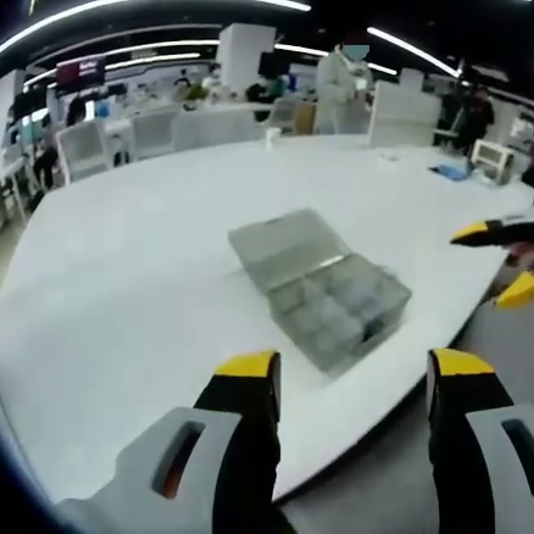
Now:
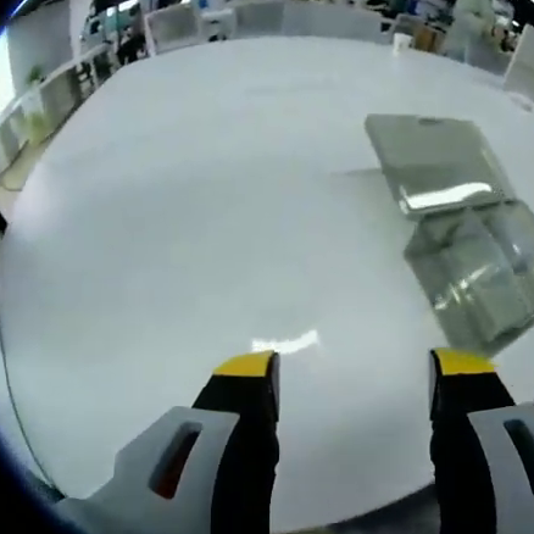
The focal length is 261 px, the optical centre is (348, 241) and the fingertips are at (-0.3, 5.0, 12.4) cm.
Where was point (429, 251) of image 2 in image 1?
[284, 313]
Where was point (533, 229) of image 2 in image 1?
[369, 272]
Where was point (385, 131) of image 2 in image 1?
[242, 239]
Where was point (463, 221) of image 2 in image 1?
[304, 286]
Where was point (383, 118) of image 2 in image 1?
[239, 231]
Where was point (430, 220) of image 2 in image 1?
[277, 292]
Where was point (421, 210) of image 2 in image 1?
[273, 287]
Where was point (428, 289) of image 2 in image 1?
[291, 337]
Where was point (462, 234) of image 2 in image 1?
[308, 295]
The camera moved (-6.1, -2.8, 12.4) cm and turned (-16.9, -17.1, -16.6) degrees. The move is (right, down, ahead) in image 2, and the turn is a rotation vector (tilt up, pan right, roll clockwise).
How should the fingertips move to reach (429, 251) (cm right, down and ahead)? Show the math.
Same point in image 1: (284, 313)
Lens distortion: too large to triangulate
Depth: about 19.7 cm
Right of the camera: about 6.4 cm
Down from the camera: about 0.8 cm
From the fingertips = (right, down, depth) - fingertips = (6.4, 0.8, 19.7) - (-0.3, 5.0, 12.4) = (6.7, -4.2, 7.3) cm
Is that point where the fingertips would close? no
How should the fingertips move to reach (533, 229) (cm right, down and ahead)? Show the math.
Same point in image 1: (369, 272)
Lens distortion: too large to triangulate
Depth: about 23.1 cm
Right of the camera: about 20.1 cm
Down from the camera: about -1.3 cm
From the fingertips = (right, down, depth) - fingertips = (20.1, -1.3, 23.1) - (-0.3, 5.0, 12.4) = (20.4, -6.3, 10.7) cm
Is that point where the fingertips would close? no
